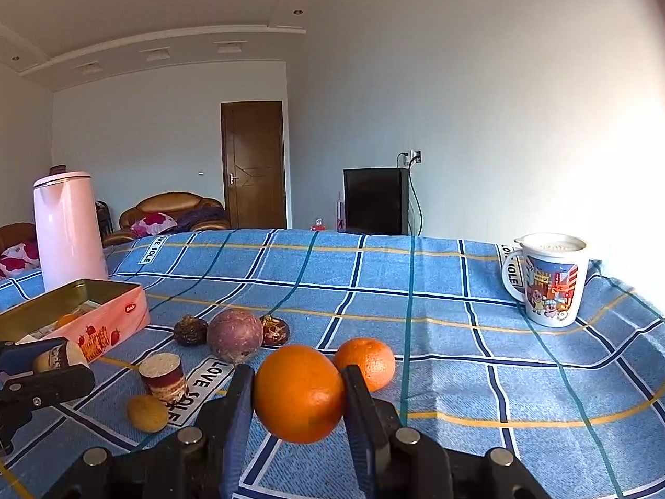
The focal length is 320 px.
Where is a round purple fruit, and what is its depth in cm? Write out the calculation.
Location: (235, 336)
Edge pixels: (219, 358), (250, 311)
Apparent span = √((250 - 219)² + (358 - 311)²) = 56 px
True span ≈ 4.6 cm
Distance from the camera = focal length × true span / apparent span = 320 × 4.6 / 56 = 26.3 cm
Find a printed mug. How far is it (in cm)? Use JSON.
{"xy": [550, 279], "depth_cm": 27.5}
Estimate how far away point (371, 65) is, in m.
1.820
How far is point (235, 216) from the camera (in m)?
4.450
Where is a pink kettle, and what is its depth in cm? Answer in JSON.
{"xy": [68, 229], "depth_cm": 44.9}
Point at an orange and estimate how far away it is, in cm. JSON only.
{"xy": [299, 394], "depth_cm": 10.1}
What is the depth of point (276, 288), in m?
0.442
